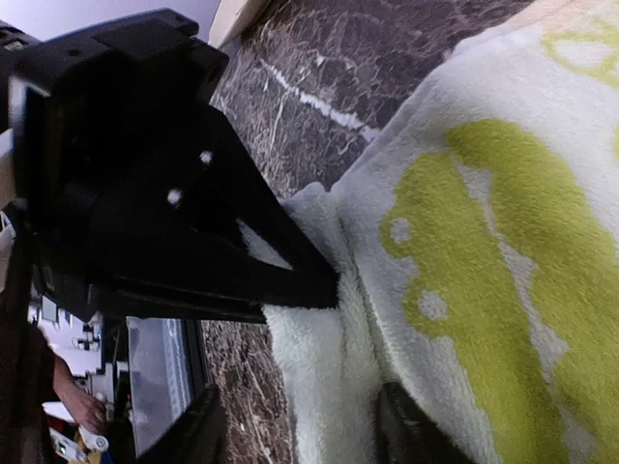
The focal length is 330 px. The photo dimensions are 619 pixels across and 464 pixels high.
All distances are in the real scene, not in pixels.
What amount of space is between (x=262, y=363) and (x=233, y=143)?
124mm

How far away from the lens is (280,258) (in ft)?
0.365

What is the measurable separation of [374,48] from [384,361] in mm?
134

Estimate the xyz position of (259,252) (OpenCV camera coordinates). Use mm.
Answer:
(-14, 7, 111)

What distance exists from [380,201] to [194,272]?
58 millimetres

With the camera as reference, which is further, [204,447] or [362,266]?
[362,266]

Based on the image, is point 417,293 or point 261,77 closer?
point 417,293

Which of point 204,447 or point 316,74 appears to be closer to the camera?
point 204,447

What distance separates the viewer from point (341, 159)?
0.147 m

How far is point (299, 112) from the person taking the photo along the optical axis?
0.613 feet

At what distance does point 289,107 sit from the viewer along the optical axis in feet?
0.650

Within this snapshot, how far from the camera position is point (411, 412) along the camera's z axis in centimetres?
7.3

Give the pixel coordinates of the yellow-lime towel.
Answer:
(503, 251)

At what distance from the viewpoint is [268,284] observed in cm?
9.4

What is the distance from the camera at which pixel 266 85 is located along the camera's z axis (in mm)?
237

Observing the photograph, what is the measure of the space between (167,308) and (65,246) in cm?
3.6

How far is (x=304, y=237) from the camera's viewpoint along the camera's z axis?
113 millimetres

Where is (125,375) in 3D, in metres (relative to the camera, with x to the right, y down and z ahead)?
(-0.411, 0.335, 0.655)
